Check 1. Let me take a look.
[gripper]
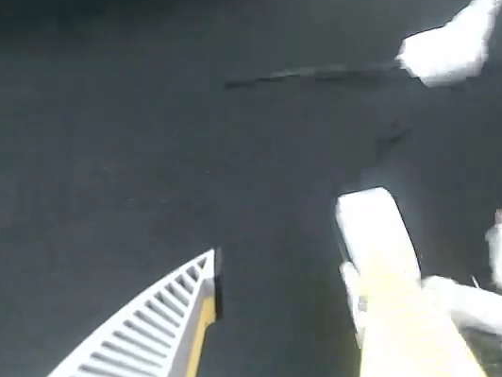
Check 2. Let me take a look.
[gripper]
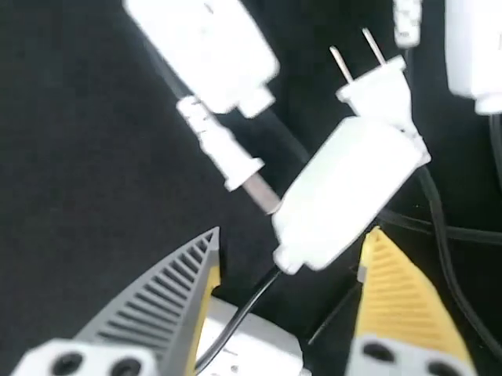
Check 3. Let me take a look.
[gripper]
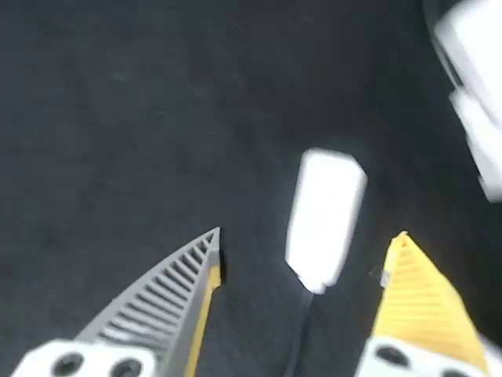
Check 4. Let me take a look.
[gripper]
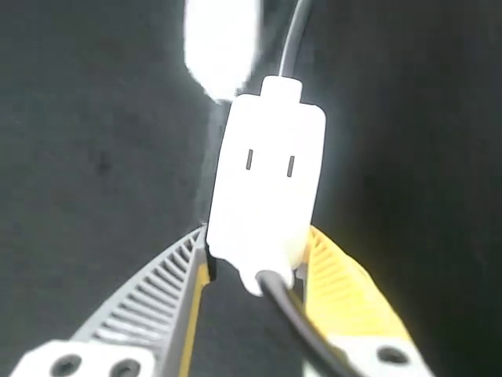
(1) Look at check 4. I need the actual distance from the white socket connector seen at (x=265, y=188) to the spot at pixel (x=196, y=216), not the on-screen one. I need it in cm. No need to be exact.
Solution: around 8 cm
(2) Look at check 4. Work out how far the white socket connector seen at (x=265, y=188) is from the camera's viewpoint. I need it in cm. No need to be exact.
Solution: around 11 cm
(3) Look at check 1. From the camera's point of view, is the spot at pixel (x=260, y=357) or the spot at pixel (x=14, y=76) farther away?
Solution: the spot at pixel (x=14, y=76)
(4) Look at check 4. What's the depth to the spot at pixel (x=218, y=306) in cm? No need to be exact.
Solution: around 17 cm
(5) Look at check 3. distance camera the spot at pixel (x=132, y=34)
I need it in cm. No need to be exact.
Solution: around 19 cm
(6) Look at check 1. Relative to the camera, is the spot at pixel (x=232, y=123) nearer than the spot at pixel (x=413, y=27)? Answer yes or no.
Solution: yes
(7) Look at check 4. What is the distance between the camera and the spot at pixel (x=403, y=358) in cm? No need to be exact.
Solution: around 7 cm
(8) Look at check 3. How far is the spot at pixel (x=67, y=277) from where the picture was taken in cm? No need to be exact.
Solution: around 20 cm
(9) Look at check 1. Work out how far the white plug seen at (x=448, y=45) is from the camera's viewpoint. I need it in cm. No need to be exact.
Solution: around 33 cm
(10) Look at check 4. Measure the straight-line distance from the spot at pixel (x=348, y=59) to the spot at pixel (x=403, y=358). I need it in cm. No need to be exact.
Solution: around 15 cm
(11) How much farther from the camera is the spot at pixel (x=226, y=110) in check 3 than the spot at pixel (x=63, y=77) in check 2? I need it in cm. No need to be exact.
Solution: 4 cm
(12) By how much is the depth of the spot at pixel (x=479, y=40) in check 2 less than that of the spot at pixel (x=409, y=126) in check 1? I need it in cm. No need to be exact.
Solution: 19 cm
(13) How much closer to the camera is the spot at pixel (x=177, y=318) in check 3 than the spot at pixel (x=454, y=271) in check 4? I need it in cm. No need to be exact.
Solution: 7 cm
